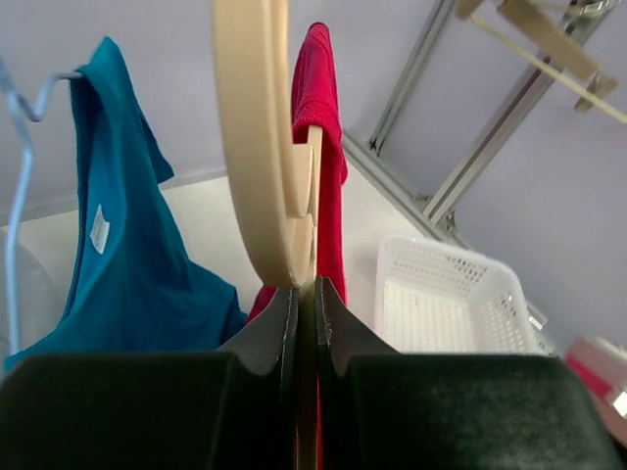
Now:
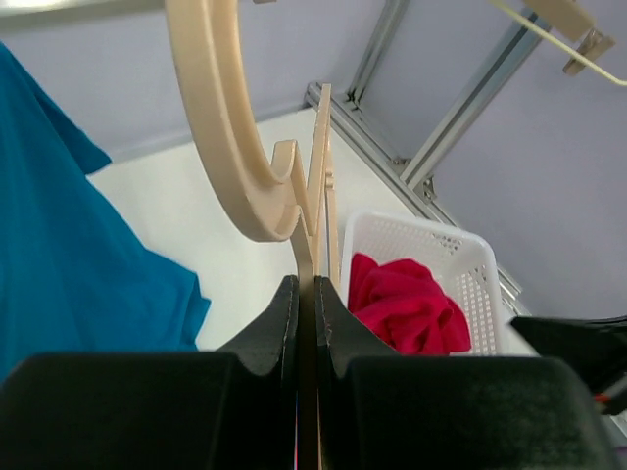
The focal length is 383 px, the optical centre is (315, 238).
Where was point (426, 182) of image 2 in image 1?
[448, 217]
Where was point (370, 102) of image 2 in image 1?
[391, 149]
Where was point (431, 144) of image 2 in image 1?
[453, 179]
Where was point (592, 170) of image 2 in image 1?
[607, 199]
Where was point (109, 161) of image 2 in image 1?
[172, 174]
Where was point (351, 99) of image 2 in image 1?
[373, 147]
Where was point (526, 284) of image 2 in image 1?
[551, 317]
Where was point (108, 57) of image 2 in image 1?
[172, 91]
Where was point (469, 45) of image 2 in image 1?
[484, 94]
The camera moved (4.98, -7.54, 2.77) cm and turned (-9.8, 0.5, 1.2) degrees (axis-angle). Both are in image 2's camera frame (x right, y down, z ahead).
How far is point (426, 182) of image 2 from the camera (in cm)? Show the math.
In image 1: (448, 217)
Lens distortion: small
With the camera's turn undone = (448, 217) rotated by (9.8, -0.5, -1.2) degrees = (446, 147)
Disparity in y = 147 - 182 = -35 px
Pixels from centre = 147 - 238 = -91 px
Depth = (focal length · move down - pixels from centre · move ahead) / disparity = (383 · (-7.54) - (-91) · 2.77) / (-35) = (-2887.82 - (-252.07)) / (-35) = -2635.75 / (-35) = 75.3 cm
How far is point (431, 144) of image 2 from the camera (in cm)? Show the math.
In image 1: (453, 179)
Lens distortion: small
With the camera's turn undone = (453, 179) rotated by (9.8, -0.5, -1.2) degrees = (453, 107)
Disparity in y = 107 - 144 = -37 px
Pixels from centre = 107 - 238 = -131 px
Depth = (focal length · move down - pixels from centre · move ahead) / disparity = (383 · (-7.54) - (-131) · 2.77) / (-37) = (-2887.82 - (-362.87)) / (-37) = -2524.95 / (-37) = 68.2 cm
